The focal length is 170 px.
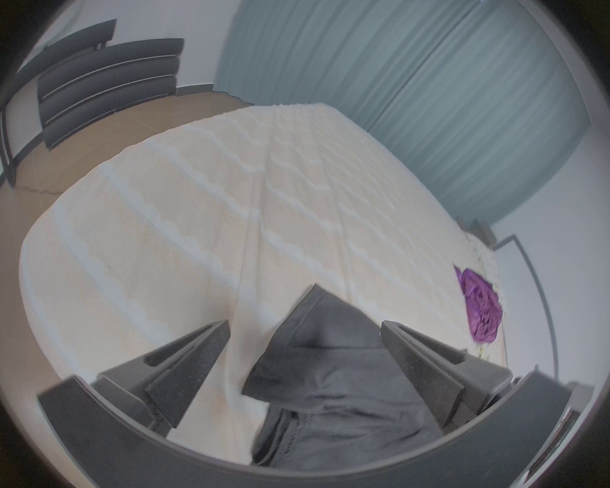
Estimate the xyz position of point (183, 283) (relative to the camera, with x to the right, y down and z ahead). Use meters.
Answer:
(-0.105, 0.034, 0.123)

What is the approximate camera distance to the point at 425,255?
1.302 feet

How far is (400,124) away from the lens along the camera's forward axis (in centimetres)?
108.2

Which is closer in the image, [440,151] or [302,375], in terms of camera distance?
[302,375]

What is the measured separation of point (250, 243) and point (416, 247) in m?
0.408

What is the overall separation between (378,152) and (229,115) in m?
0.769

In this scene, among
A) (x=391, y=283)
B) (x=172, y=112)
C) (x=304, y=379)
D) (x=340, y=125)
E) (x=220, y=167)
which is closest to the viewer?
(x=304, y=379)

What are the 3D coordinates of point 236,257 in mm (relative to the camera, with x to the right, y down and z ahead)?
(-68, 14, 161)

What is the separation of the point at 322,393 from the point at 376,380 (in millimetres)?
76

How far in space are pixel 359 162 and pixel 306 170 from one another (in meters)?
0.285

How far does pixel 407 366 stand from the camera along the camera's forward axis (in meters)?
0.060

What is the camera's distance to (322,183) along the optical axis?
11.98 inches

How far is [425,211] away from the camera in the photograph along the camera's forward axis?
647 millimetres

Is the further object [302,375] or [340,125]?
[340,125]

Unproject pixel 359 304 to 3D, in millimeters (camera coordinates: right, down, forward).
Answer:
(71, 79, 207)

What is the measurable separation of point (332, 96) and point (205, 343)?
1677 mm

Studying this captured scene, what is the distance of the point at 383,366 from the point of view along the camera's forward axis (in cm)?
16.5

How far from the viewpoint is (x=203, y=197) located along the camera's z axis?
0.567 feet

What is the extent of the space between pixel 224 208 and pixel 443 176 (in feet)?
6.044

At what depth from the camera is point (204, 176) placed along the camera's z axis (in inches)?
7.32

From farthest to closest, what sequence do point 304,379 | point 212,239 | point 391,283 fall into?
point 391,283 → point 212,239 → point 304,379

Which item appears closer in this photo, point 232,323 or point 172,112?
point 232,323

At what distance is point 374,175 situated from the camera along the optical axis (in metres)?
0.496
